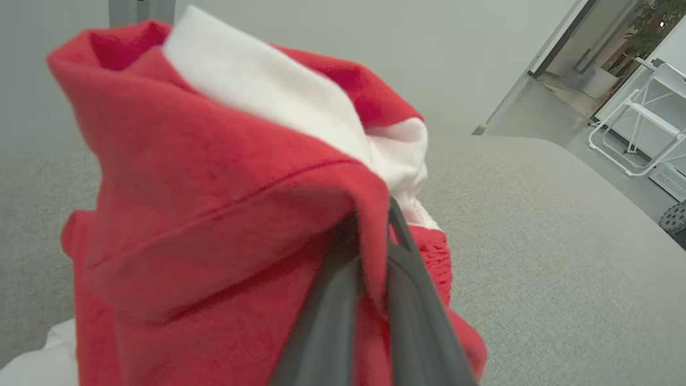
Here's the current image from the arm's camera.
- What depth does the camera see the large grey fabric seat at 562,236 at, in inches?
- Looks like 15.7 inches.
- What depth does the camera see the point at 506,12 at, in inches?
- Looks like 27.8 inches.
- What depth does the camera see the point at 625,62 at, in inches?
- Looks like 136.2 inches.
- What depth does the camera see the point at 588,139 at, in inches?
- Looks like 103.3 inches.
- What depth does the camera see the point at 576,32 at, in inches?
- Looks like 126.1 inches.
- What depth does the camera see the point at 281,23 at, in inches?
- Looks like 20.8 inches.
